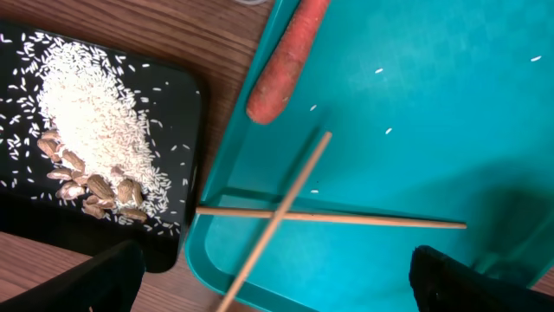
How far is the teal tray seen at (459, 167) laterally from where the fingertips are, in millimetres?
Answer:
right 153
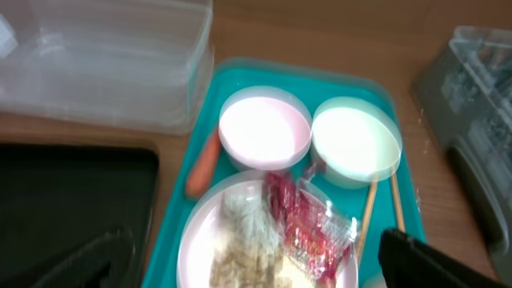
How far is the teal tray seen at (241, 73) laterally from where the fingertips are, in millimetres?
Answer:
left 27
